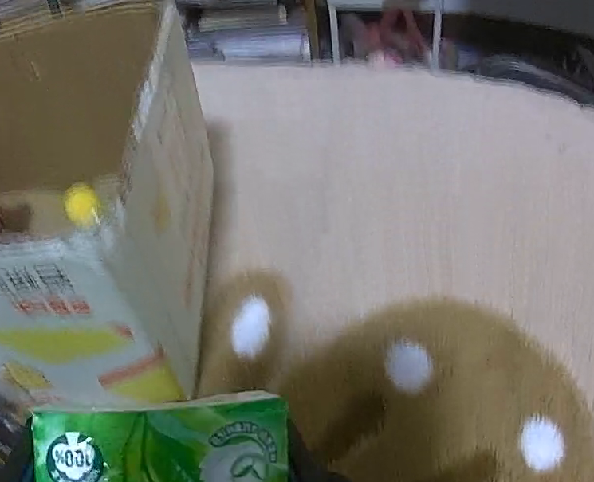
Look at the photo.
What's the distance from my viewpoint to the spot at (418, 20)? It's 1044 mm away.
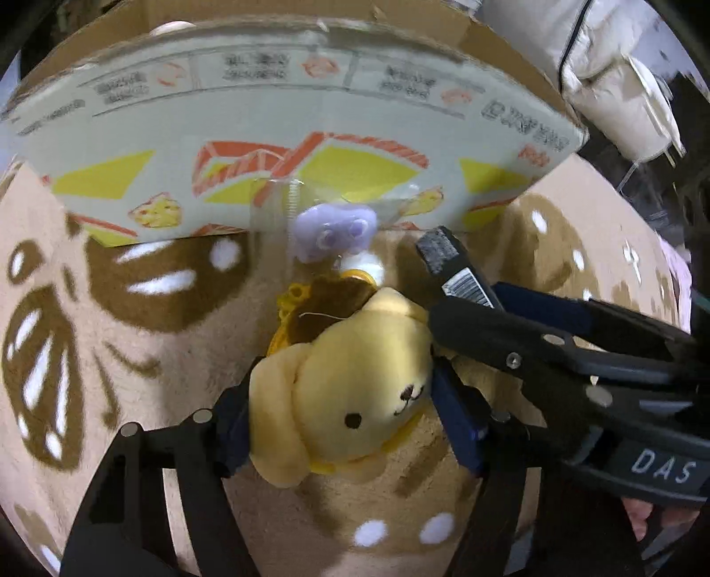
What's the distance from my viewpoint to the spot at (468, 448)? It's 66 mm away.
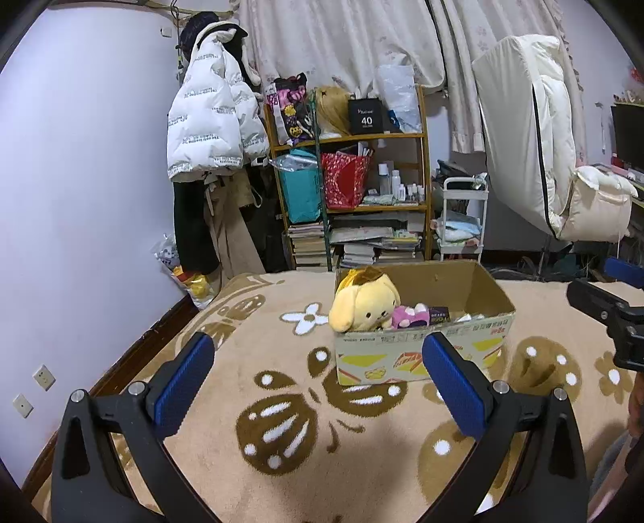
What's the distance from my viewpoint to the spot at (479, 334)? It's 248 mm away.
